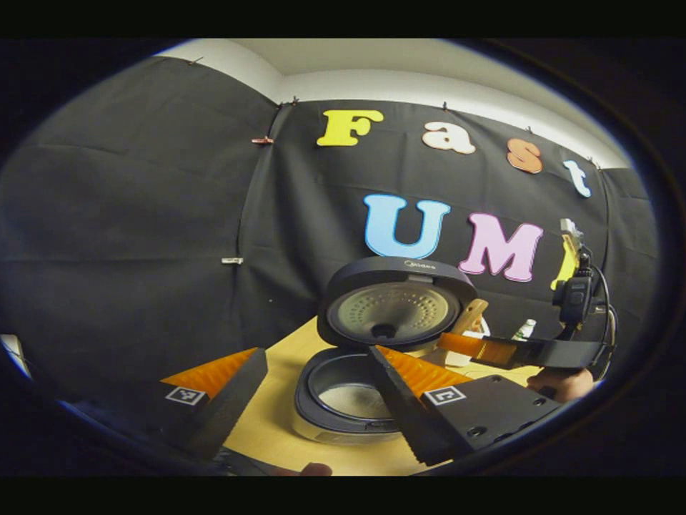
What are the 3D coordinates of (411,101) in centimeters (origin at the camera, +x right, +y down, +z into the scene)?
(34.1, -79.6, 77.2)

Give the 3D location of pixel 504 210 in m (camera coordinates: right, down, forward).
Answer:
(0.659, -0.210, 0.730)

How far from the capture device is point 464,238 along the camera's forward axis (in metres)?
0.79

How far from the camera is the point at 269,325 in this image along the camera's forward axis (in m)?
1.04

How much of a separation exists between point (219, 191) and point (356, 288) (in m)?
0.79

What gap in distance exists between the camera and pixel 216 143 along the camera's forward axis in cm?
68.9

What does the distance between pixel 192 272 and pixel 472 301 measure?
0.91 m

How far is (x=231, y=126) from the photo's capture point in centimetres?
71.6

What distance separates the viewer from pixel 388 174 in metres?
0.84

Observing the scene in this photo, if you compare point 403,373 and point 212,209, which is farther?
point 212,209

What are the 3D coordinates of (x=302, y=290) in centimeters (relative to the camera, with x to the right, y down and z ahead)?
(-17.6, 16.3, 97.8)

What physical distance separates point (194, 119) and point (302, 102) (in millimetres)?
525

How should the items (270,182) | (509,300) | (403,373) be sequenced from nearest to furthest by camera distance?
(403,373) → (509,300) → (270,182)

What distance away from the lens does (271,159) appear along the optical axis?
0.91m

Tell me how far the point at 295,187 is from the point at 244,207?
0.837 ft

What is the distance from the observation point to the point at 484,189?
75.0 centimetres

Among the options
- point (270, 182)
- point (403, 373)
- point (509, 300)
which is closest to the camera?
point (403, 373)

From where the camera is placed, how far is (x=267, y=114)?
2.847 ft

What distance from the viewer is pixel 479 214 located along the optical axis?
30.07 inches

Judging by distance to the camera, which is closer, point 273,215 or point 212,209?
point 212,209

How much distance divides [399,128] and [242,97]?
0.70m

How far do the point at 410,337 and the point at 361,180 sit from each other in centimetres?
70.3

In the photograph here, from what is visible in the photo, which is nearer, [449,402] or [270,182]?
[449,402]
